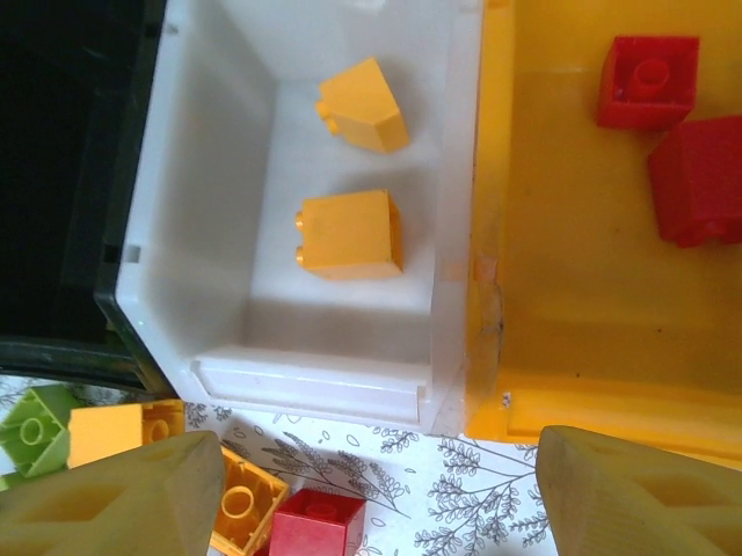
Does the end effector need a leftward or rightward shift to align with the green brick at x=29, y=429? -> left
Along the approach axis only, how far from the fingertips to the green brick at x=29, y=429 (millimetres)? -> 104 millimetres
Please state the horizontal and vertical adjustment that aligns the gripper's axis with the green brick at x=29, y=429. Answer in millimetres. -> 175 millimetres to the left, 93 millimetres down
